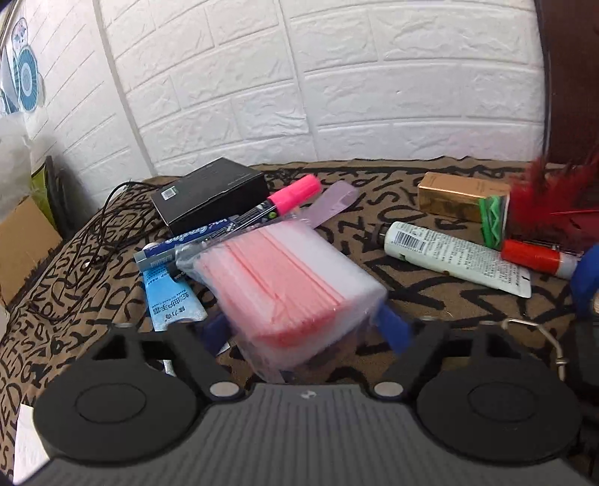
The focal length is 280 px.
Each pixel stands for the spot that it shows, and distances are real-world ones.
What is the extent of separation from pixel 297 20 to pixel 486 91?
0.859 ft

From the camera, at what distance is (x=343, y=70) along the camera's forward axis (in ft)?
1.009

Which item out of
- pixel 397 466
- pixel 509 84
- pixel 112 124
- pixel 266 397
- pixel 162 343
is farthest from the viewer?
pixel 112 124

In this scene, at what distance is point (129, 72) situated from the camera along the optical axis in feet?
1.158

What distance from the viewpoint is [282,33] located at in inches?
11.35

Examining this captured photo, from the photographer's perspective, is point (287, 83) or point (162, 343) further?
point (287, 83)

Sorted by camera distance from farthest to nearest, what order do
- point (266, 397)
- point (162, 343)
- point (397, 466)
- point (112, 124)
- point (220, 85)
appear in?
point (112, 124) > point (220, 85) > point (162, 343) > point (266, 397) > point (397, 466)

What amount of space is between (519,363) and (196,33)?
1.595 ft

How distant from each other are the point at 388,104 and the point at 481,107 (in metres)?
0.129

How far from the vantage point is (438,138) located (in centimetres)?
32.7

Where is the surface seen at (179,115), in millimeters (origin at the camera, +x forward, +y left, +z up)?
(397, 206, 231)

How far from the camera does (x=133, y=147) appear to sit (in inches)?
17.85

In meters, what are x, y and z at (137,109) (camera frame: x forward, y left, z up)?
(0.400, 0.303, 0.264)

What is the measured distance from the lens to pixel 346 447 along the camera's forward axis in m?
0.045

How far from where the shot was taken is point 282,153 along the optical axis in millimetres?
404

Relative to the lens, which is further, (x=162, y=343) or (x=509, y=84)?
(x=509, y=84)

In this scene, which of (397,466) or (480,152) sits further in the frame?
(480,152)

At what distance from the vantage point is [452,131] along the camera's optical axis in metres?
0.314

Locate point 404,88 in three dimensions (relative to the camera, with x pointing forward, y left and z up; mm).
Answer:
(301, -129, 212)

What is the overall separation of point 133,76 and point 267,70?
10.21 inches

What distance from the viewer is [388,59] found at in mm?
281

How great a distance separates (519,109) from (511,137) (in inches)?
1.77

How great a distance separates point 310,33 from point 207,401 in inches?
15.39
